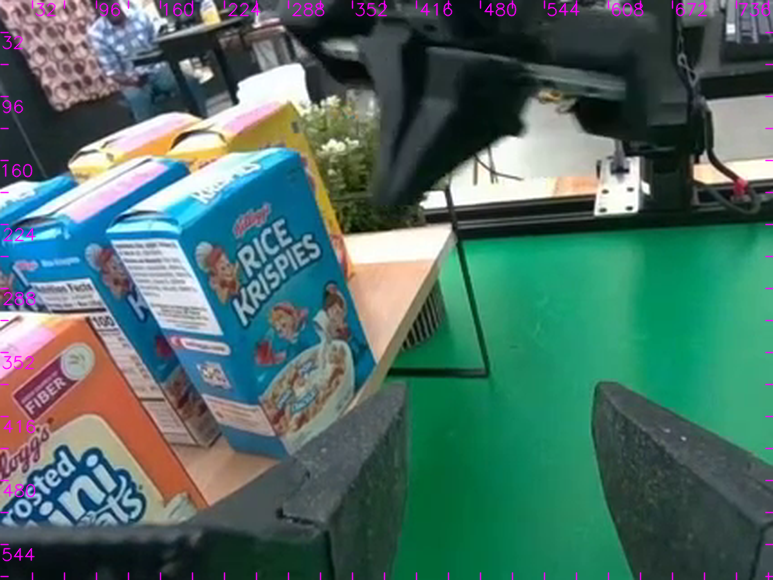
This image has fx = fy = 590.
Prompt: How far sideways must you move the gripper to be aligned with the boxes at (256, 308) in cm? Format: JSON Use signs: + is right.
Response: {"right_cm": -8.7}

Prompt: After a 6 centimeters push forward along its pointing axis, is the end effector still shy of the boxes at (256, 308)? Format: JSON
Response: {"result": true}

